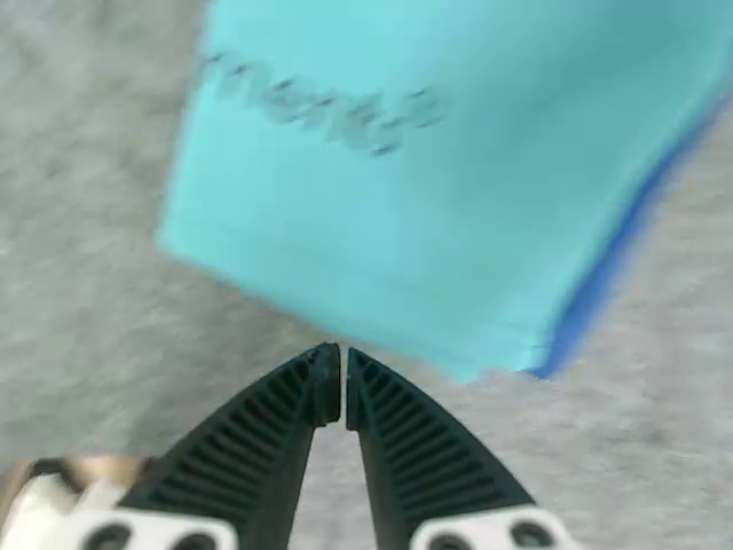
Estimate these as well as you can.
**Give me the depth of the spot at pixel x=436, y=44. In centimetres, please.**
17 centimetres

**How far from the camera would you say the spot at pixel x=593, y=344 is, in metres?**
0.26 metres

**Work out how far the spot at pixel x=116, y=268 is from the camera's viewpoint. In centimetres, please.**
23 centimetres

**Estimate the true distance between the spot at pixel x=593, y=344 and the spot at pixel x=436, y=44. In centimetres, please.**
17 centimetres

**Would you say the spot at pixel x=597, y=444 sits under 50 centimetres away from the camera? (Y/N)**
Y

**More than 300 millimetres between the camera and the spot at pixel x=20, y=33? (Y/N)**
N

